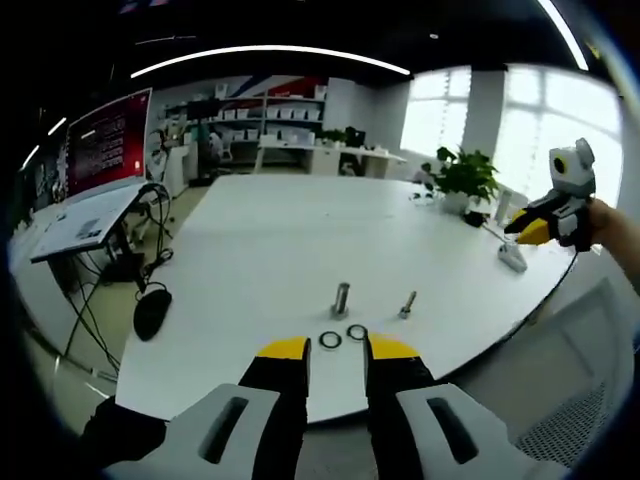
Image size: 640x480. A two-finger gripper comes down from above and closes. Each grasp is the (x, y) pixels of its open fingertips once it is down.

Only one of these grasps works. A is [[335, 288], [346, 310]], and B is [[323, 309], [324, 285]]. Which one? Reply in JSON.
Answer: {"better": "A", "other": "misses"}

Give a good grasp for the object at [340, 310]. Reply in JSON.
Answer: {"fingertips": [[323, 297], [359, 300]]}

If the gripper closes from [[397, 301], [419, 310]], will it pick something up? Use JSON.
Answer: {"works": true}

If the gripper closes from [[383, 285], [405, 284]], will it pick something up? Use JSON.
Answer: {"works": false, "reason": "misses"}

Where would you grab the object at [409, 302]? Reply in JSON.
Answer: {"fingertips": [[396, 306], [419, 303]]}

